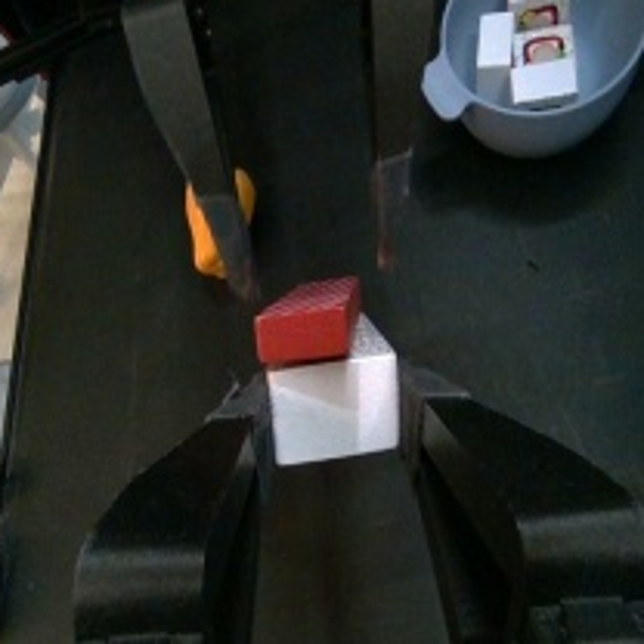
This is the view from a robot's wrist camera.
the spot at pixel (x=416, y=543) to the spot at pixel (x=332, y=196) straight line (inches) = 9.0
depth reading for the spot at pixel (x=184, y=524) (inches) = 3.0
lens-to-spot at pixel (x=332, y=196) distance (inches) = 16.8
direct distance the spot at pixel (x=410, y=246)–the spot at pixel (x=465, y=156) (inches) = 3.0
depth reading for the spot at pixel (x=465, y=156) (inches) = 15.8
range the spot at pixel (x=184, y=524) to the spot at pixel (x=345, y=252) (inches) = 13.1
the spot at pixel (x=410, y=246) distance from lens (inches) = 15.2
